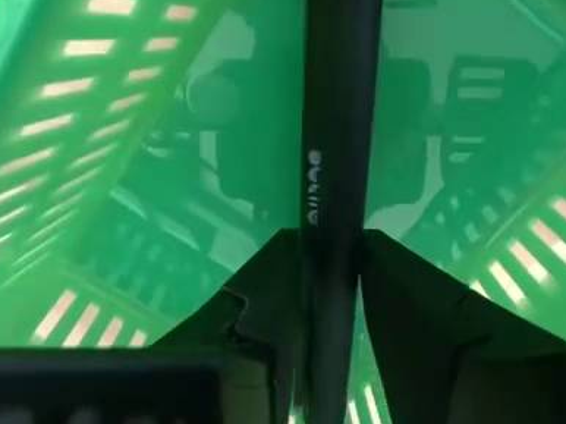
- How far to the left or right of where the gripper is pointing is the dark pen located at 329,119?
- 3 mm left
